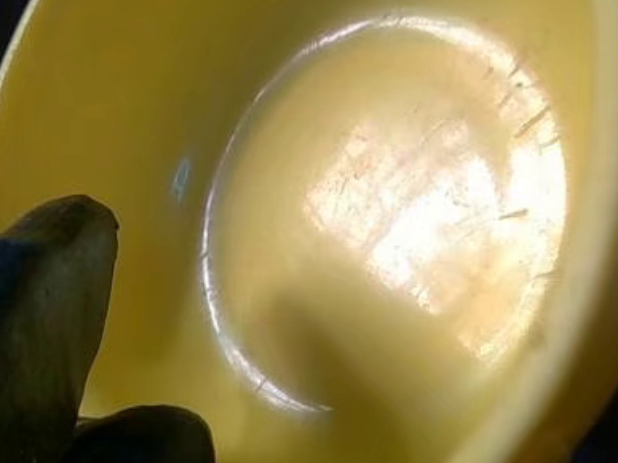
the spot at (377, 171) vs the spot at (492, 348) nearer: The spot at (492, 348)
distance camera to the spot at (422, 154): 12 cm
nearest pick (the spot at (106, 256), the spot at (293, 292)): The spot at (106, 256)
